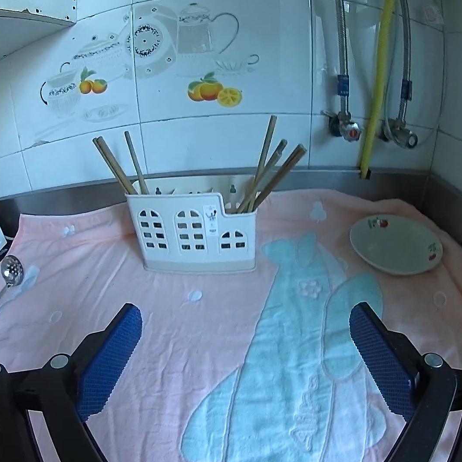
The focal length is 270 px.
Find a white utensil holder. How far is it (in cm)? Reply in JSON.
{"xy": [187, 231], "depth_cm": 38.9}
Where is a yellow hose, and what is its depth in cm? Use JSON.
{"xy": [371, 141], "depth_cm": 47.9}
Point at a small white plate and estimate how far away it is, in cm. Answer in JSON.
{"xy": [397, 245], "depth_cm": 45.6}
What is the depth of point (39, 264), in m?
0.435
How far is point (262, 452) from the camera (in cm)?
19.5
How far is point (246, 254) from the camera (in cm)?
41.9
